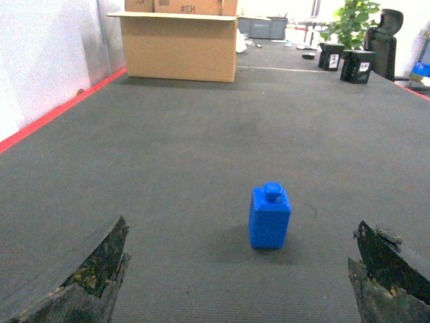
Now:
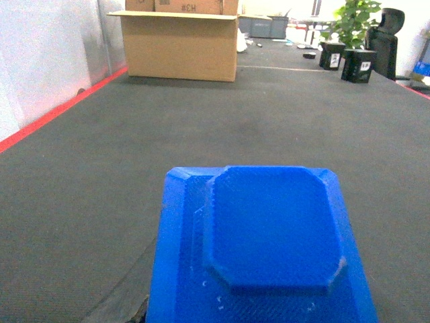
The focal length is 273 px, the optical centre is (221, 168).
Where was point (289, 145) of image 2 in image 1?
[288, 146]
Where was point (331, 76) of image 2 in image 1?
[330, 77]
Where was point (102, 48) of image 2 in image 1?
[101, 49]
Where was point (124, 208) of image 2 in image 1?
[123, 208]
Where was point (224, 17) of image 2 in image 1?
[223, 17]
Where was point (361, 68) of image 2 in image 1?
[360, 69]
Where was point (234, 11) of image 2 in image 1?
[233, 11]
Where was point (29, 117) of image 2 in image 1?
[29, 118]
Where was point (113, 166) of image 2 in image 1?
[112, 167]
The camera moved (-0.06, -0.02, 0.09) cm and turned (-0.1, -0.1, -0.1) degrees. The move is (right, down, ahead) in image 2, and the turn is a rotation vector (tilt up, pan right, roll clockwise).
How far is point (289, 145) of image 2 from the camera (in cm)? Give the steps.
Same point in image 1: (288, 146)
Lens distortion: small
With the camera's turn undone = (288, 146) rotated by (0.1, 0.1, 0.1) degrees = (289, 146)
Shift in y = 146 − 145 = 1 px, too small to triangulate
Depth ≈ 65.0 cm
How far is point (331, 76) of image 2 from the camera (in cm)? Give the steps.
Same point in image 1: (330, 77)
Lens distortion: small
With the camera's turn undone = (330, 77) rotated by (0.1, 0.1, 0.1) degrees = (331, 77)
Shift in y = 77 − 76 = 1 px, too small to triangulate
Depth ≈ 133.7 cm
